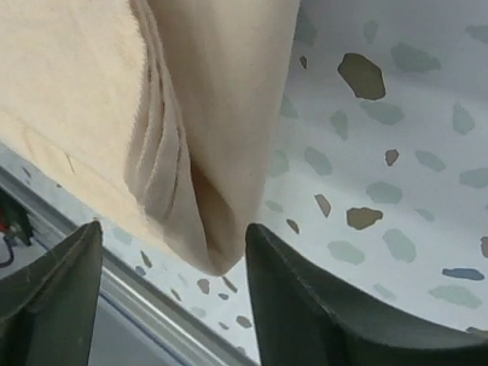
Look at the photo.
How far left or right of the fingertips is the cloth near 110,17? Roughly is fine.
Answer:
Left 0.02 m
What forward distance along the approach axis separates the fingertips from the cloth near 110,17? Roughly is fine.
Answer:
Roughly 0.06 m
